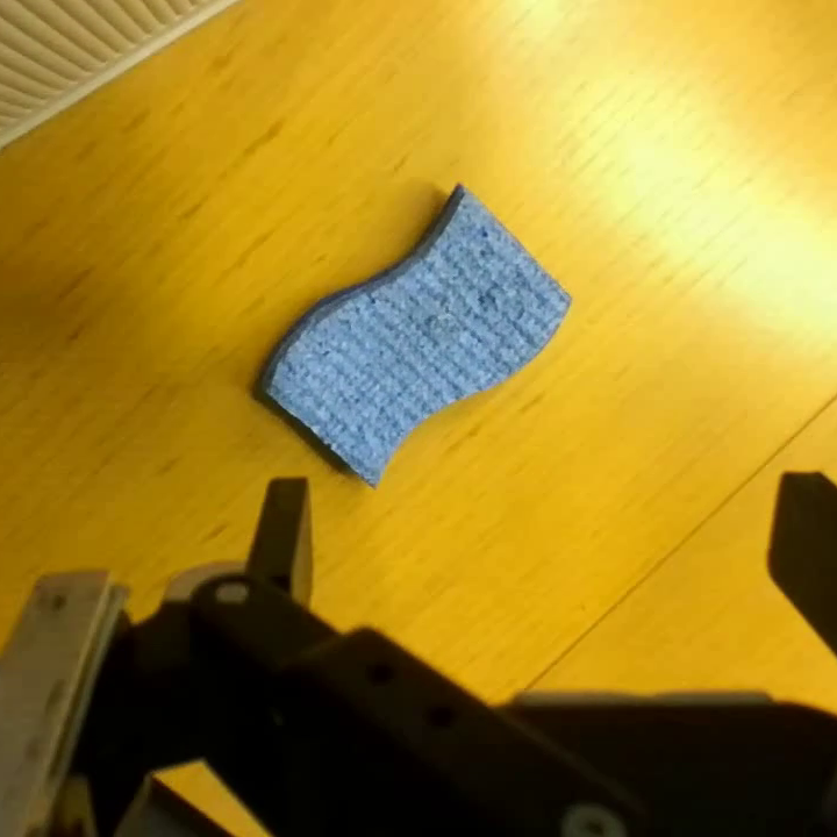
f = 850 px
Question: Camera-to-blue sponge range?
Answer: 33.7 centimeters

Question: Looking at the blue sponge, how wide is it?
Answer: 6.1 centimeters

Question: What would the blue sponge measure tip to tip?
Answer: 11.2 centimeters

